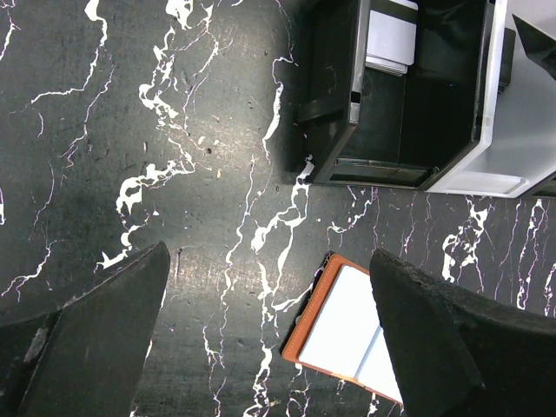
From where this photo was taken, how far away is point x=159, y=337? Use centimetres. Answer in a sentence. Answer: I'd say 26.4 cm.
How much extra depth does point x=301, y=132 have over point x=131, y=53? Use centimetres. Tell me briefly. Answer: 5.2 cm more distance.
Report the depth value at point x=55, y=320. Use centimetres. Answer in a sentence. Answer: The camera is 7.3 cm from point x=55, y=320.
